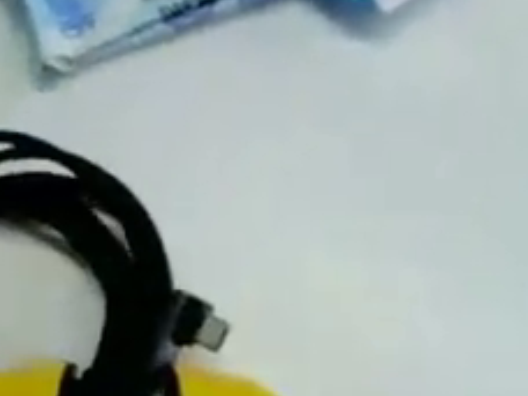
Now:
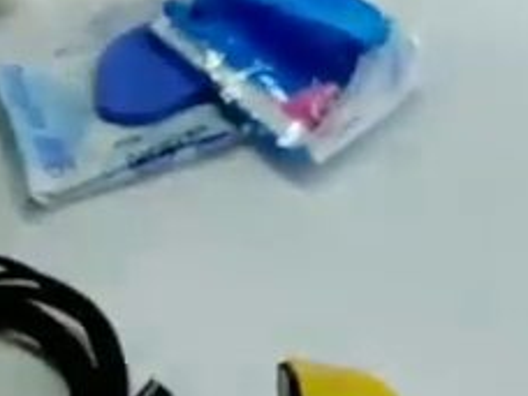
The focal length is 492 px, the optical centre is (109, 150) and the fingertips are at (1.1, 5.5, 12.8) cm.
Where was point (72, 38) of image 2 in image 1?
out of view
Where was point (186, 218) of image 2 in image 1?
[228, 78]
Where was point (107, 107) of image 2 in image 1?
out of view
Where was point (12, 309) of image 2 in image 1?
[31, 194]
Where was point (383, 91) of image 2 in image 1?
out of view
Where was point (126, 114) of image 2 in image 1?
out of view
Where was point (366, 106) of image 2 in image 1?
out of view
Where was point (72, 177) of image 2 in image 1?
[93, 37]
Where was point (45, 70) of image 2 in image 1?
out of view
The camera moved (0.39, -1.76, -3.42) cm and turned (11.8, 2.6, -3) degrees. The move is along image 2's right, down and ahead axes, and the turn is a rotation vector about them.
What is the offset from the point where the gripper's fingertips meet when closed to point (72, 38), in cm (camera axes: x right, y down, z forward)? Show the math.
Same point in image 1: out of view, so can't triangulate
Depth: about 30.1 cm
Right of the camera: about -2.3 cm
Down from the camera: about -7.0 cm
From the fingertips = (right, down, depth) - fingertips = (-2.3, -7.0, 30.1) - (1.1, 5.5, 12.8) = (-3.4, -12.5, 17.3) cm
Is that point where the fingertips would close? no
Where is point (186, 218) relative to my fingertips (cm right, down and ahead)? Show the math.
Same point in image 1: (228, 78)
Lens distortion: too large to triangulate
Depth: about 20.8 cm
Right of the camera = (x - centre x) * depth / focal length = (186 - 109) * 20.8 / 492 = 3.3 cm
Down from the camera = (y - centre y) * depth / focal length = (218 - 150) * 20.8 / 492 = 2.9 cm
From the fingertips = (right, down, depth) - fingertips = (3.3, 2.9, 20.8) - (1.1, 5.5, 12.8) = (2.2, -2.6, 8.0) cm
Is that point where the fingertips would close? no
